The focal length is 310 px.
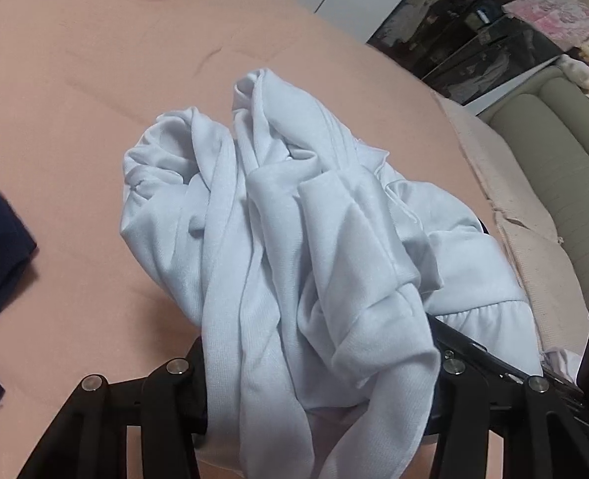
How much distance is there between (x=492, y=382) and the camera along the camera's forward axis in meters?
0.069

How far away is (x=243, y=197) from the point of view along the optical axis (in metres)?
0.100

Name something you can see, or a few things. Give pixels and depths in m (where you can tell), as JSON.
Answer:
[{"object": "pink bed", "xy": [46, 87]}, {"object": "crumpled white garment", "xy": [299, 236], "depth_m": 0.090}, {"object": "dark cabinet", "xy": [482, 3], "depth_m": 1.241}, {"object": "grey sofa", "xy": [581, 186]}]

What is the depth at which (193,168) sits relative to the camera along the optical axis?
11.2cm

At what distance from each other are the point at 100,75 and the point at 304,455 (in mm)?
447

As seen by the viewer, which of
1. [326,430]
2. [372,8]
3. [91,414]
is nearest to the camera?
[91,414]

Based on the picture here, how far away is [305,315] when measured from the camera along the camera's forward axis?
8.7 centimetres

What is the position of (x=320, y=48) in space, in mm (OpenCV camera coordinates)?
(63, -516, 706)

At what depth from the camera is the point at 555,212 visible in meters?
0.834

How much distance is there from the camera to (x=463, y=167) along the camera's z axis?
779 mm

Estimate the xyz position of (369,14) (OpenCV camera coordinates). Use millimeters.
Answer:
(442, -1385, 1457)

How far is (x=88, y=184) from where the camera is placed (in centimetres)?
23.5

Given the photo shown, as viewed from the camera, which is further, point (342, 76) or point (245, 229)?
point (342, 76)

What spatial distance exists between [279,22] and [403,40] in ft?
4.543

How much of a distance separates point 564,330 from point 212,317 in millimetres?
886

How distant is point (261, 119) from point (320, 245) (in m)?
0.053

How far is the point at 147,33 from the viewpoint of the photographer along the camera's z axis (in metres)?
0.391

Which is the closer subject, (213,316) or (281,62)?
(213,316)
